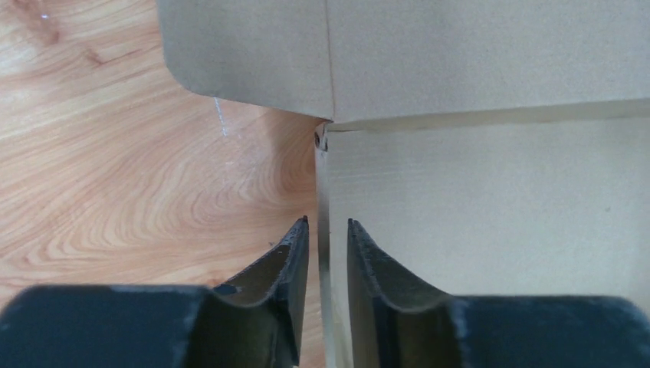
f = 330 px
(1) Between the point at x=290, y=217 and the point at x=293, y=118, how far is it in inches? Digits only.
Solution: 2.3
(2) please estimate depth for the box at x=475, y=192
Report lengths in inches. Digits only.
Solution: 8.1
(3) Tell me how far into the scene the point at x=217, y=86 sits, measured from the camera. Report lengths in inches. Digits only.
Solution: 5.0
